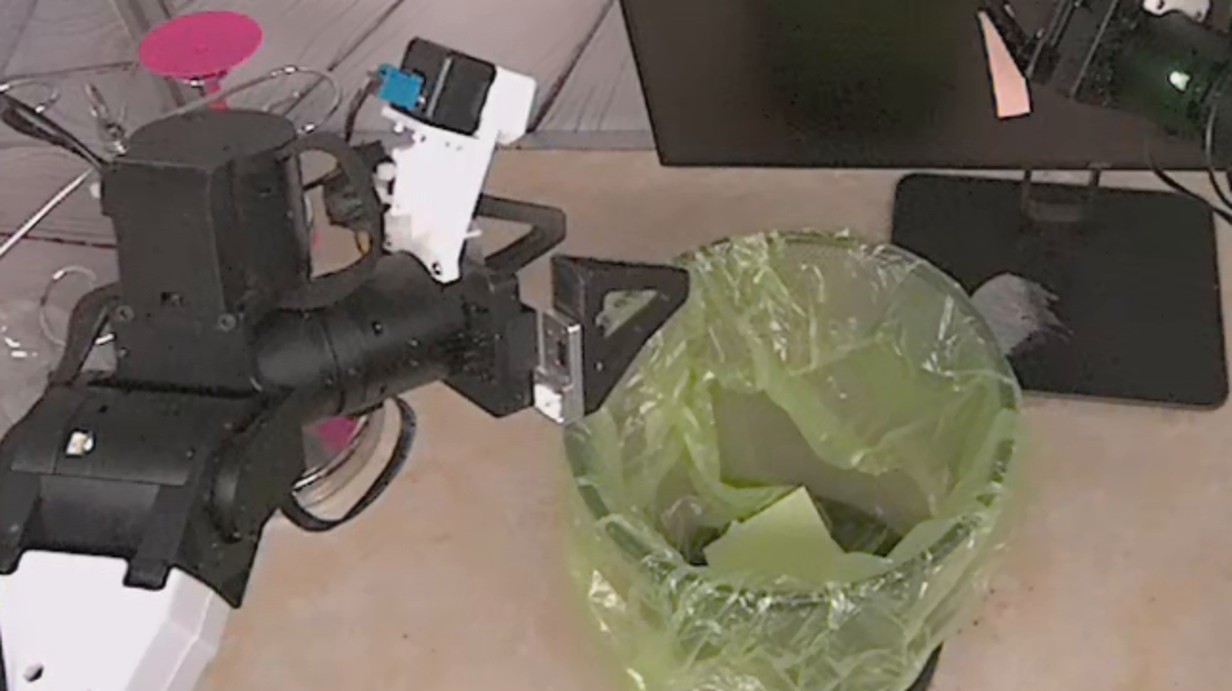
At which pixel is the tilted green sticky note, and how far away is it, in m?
(787, 539), 0.909 m
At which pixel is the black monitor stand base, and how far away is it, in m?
(1127, 275), 1.122 m
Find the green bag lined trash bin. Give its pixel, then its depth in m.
(784, 489), 0.917 m
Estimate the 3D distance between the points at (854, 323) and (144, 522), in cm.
42.8
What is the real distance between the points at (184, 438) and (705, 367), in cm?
39.3
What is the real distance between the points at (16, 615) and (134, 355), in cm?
9.9
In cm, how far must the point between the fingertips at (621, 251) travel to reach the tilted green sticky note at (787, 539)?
30.6
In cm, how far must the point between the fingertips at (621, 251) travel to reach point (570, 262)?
9.6
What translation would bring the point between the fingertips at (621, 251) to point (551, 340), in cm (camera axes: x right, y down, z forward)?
-1.7, 3.6, -8.9
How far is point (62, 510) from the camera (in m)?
0.46
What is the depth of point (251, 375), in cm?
51.0
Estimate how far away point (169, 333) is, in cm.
50.3
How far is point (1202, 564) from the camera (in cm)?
97.8
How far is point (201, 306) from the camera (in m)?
0.50
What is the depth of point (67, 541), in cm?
45.5
